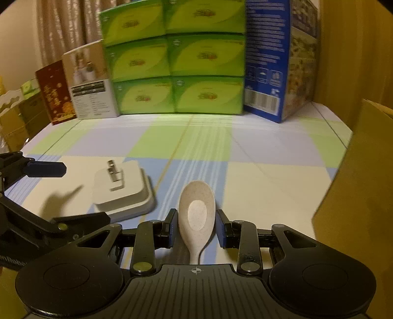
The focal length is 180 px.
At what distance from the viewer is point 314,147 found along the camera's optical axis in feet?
0.84

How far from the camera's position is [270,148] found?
0.847 ft

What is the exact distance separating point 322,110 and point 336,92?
0.332 feet

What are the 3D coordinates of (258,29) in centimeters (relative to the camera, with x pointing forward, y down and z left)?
(23.5, -24.3, -10.7)

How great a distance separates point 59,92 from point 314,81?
0.67 m

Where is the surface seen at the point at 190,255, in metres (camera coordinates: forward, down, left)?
(0.140, 0.071, 0.005)

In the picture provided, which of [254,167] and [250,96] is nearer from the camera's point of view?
[254,167]

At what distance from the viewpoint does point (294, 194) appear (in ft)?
0.62

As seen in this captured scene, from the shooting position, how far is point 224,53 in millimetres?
265

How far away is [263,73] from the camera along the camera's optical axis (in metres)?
0.28

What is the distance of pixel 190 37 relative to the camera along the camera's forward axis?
253mm

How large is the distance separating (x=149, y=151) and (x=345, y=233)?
258 mm

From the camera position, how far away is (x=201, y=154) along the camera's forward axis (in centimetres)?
25.4

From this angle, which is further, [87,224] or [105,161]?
[105,161]

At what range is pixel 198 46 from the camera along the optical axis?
0.26m

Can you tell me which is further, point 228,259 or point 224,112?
point 224,112

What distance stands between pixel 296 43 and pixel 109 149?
381 millimetres

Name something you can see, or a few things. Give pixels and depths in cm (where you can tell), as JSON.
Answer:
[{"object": "tall blue box", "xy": [270, 61], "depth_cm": 26.0}, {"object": "brown cardboard box", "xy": [355, 184]}, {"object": "adapter", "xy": [122, 191], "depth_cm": 16.8}, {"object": "speckled beige spoon", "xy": [196, 216], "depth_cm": 14.5}]
